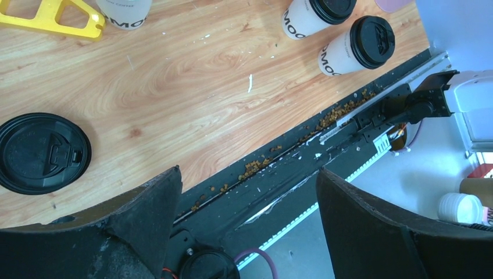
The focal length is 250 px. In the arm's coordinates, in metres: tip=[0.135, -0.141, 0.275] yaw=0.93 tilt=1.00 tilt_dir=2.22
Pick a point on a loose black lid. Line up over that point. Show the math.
Loose black lid: pixel (42, 152)
Spot straight below the gripper: (181, 161)
Gap right in the image ≈ -0.166 m
Gap up in the image ≈ 0.011 m
Image right, in the arm's axes = (cos(yaw), sin(yaw)) = (cos(0.93), sin(0.93)) = (0.598, 0.802)
Image up, in the arm's axes = (-sin(yaw), cos(yaw)) = (-0.802, 0.598)
Move = gap right × image right + gap up × image up = -0.166 × (0.598, 0.802) + 0.011 × (-0.802, 0.598) = (-0.108, -0.127) m
Goal = tip + move = (0.135, -0.141) + (-0.108, -0.127) = (0.027, -0.268) m
Distance to move = √((-0.108)² + (-0.127)²) = 0.167 m
Lined up before moving (within 0.02 m)? 0.167 ≥ 0.02, so no
